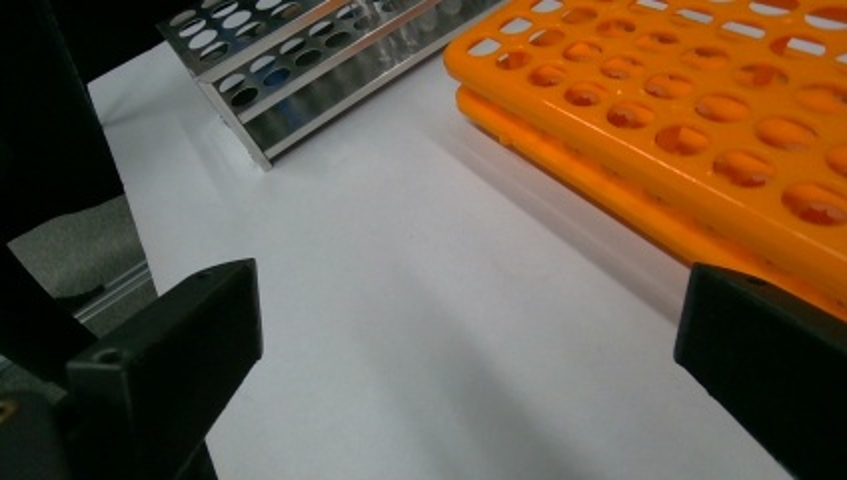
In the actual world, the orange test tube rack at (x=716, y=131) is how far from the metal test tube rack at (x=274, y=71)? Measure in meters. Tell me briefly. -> It comes to 0.244 metres.
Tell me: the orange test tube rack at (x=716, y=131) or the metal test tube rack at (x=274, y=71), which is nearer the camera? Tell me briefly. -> The orange test tube rack is in front.
